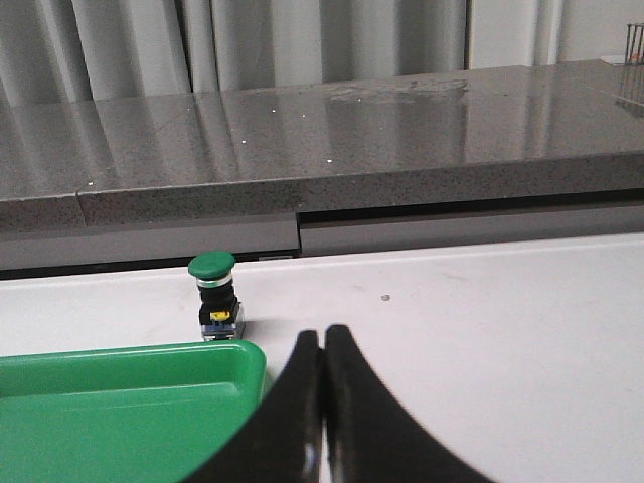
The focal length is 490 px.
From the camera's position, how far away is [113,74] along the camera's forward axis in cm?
110.5

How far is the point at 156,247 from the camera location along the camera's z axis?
564 mm

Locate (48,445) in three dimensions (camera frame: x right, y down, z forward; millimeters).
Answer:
(-187, 149, 346)

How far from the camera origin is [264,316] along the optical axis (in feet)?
1.53

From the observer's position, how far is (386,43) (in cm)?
109.4

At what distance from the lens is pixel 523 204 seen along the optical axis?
0.55 meters

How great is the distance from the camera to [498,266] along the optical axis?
0.51 meters

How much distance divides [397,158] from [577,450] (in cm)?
33.2

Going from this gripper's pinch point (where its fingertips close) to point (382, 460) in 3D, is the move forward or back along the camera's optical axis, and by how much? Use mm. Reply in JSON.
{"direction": "back", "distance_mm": 52}

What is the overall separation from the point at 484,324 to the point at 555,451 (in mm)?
131

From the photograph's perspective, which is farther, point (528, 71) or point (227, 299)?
point (528, 71)

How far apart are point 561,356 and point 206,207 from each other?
1.180 feet

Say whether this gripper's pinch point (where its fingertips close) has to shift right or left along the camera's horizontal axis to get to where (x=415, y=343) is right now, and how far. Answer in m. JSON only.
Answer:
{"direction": "right", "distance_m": 0.077}

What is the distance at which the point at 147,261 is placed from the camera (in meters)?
0.57

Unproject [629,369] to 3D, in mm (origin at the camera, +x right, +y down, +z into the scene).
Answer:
(229, 103, 368)

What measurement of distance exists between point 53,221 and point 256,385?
0.33 meters

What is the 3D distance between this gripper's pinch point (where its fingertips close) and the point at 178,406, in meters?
0.29

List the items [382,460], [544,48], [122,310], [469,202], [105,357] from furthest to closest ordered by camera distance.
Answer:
[544,48]
[469,202]
[122,310]
[105,357]
[382,460]

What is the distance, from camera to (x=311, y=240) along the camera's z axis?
1.849 ft

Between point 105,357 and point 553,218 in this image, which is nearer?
point 105,357

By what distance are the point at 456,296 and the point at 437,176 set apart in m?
0.12

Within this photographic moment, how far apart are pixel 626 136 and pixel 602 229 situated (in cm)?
10.6

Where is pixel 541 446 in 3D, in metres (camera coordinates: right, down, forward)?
(0.140, 0.136, 0.314)

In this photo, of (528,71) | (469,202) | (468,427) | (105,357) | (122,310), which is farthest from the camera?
(528,71)

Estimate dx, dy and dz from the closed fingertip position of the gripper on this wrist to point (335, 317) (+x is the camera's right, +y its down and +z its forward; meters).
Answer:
(0.012, 0.048, 0.338)

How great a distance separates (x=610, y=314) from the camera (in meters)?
0.43

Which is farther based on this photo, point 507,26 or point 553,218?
point 507,26
